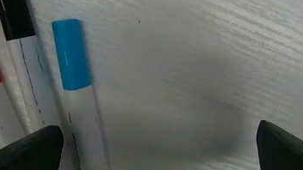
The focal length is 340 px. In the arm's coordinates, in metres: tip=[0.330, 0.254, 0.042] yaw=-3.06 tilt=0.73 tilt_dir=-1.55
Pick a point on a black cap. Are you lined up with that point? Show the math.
Black cap: pixel (9, 1)
Where the gripper would land, going straight down: (157, 123)
Offset right in the picture ≈ -0.063 m
Offset up in the picture ≈ 0.057 m
Picture right, in the arm's axes = (cos(yaw), sin(yaw)) = (cos(-3.06), sin(-3.06)) = (-0.997, -0.082)
Picture up, in the arm's axes = (-sin(yaw), cos(yaw)) = (0.082, -0.997)
Move = offset right × picture right + offset up × picture up = -0.063 × (-0.997, -0.082) + 0.057 × (0.082, -0.997) = (0.067, -0.052) m
New position = tip + move = (0.330, 0.254) + (0.067, -0.052) = (0.397, 0.202) m
Distance to move = √(0.067² + (-0.052)²) = 0.085 m
Lined up (within 0.02 m)? 0.085 ≥ 0.02, so no
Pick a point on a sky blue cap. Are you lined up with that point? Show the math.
Sky blue cap: pixel (70, 54)
Where the gripper would land, going straight down: (157, 123)
Offset right in the picture ≈ -0.038 m
Offset up in the picture ≈ 0.034 m
Picture right, in the arm's axes = (cos(yaw), sin(yaw)) = (cos(-3.06), sin(-3.06)) = (-0.997, -0.082)
Picture up, in the arm's axes = (-sin(yaw), cos(yaw)) = (0.082, -0.997)
Move = offset right × picture right + offset up × picture up = -0.038 × (-0.997, -0.082) + 0.034 × (0.082, -0.997) = (0.041, -0.031) m
New position = tip + move = (0.330, 0.254) + (0.041, -0.031) = (0.371, 0.223) m
Distance to move = √(0.041² + (-0.031)²) = 0.051 m
Lined up (within 0.02 m)? 0.051 ≥ 0.02, so no
